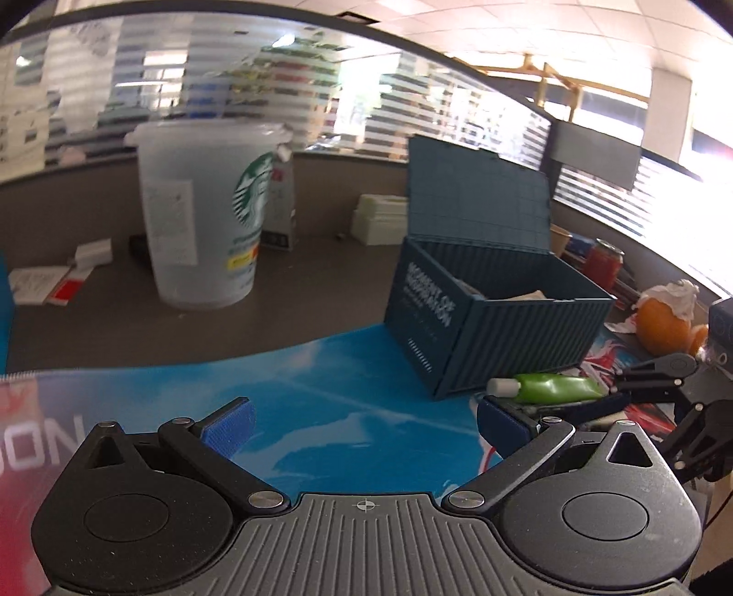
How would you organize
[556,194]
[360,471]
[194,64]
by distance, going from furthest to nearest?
[556,194] → [194,64] → [360,471]

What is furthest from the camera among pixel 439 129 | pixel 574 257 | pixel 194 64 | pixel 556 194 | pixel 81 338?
pixel 556 194

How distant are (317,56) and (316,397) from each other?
0.453 meters

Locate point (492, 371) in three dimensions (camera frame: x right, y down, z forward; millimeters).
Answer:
(105, 46, 273)

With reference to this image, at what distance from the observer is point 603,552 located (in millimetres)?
36

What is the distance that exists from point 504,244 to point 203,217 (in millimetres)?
299

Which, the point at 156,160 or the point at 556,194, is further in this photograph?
the point at 556,194

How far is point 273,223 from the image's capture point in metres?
0.428

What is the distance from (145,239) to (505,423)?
0.427m

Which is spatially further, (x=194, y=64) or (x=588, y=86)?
(x=588, y=86)

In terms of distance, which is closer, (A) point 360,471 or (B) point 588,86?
(A) point 360,471

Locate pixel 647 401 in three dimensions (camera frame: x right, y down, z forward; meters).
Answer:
(0.239, 0.073, 0.214)

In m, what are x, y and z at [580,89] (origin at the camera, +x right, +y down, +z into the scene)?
(2.656, -2.842, 2.947)

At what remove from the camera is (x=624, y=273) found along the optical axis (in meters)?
0.582

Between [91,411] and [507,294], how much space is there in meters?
0.421

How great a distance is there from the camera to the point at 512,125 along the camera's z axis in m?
0.636

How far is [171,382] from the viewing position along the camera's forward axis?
211mm

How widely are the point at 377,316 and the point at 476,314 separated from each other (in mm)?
153

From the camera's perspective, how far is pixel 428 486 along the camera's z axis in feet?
0.644

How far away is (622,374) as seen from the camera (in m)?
0.240

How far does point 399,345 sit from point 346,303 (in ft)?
0.281

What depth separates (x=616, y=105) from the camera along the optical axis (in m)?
2.641

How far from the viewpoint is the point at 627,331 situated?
1.546ft
